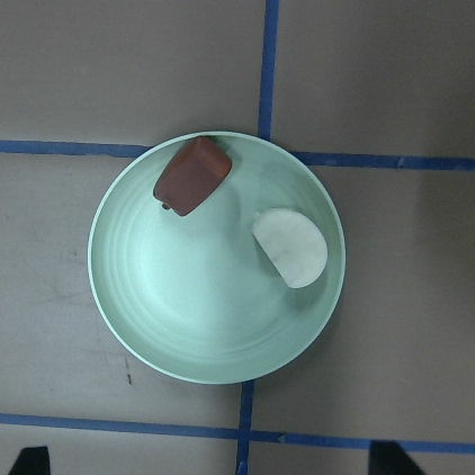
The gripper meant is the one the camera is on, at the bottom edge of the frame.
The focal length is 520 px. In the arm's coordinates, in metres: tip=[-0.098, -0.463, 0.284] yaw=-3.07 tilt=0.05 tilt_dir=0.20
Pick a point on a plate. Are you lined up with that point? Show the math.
Plate: pixel (188, 292)
Going straight down, the gripper lands at: (200, 301)
Offset right in the image ≈ -0.009 m
Offset up in the image ≈ 0.008 m
Image right, in the arm's axes = (cos(yaw), sin(yaw)) = (cos(-3.07), sin(-3.07)) = (-0.997, -0.072)
Image up, in the arm's axes = (-sin(yaw), cos(yaw)) = (0.072, -0.997)
Move = offset right * image right + offset up * image up = -0.009 * (-0.997, -0.072) + 0.008 * (0.072, -0.997) = (0.010, -0.007) m
New position = tip + move = (-0.098, -0.463) + (0.010, -0.007) = (-0.088, -0.470) m
Length of the move = sqrt(0.010^2 + (-0.007)^2) = 0.012 m
Lined up (within 0.02 m)? 0.012 < 0.02, so yes
